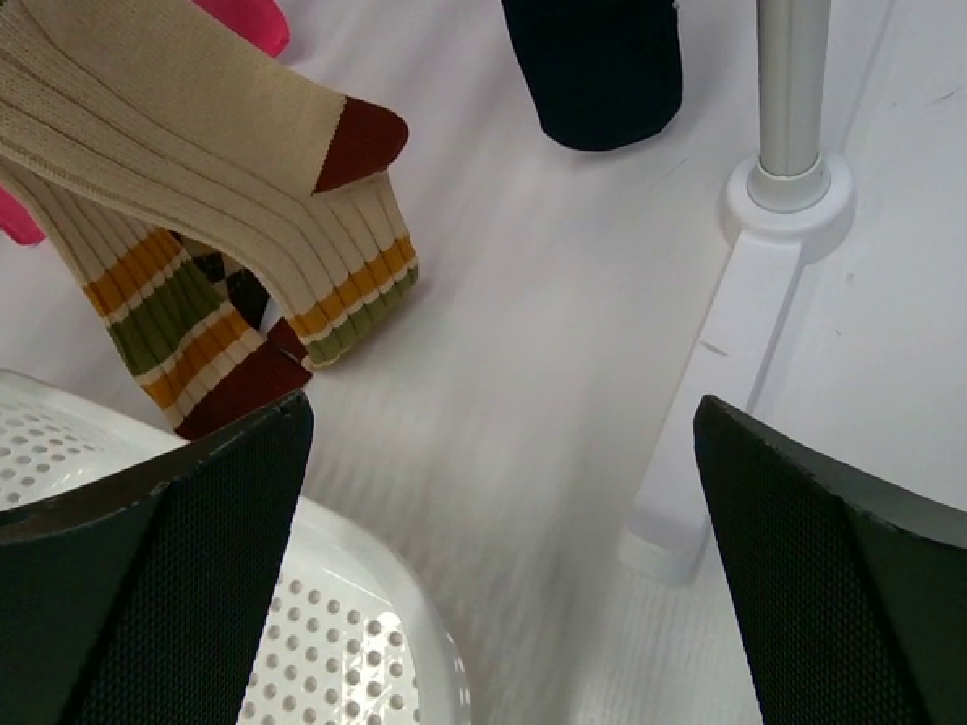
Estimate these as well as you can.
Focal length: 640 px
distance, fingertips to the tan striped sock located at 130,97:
0.144 m.
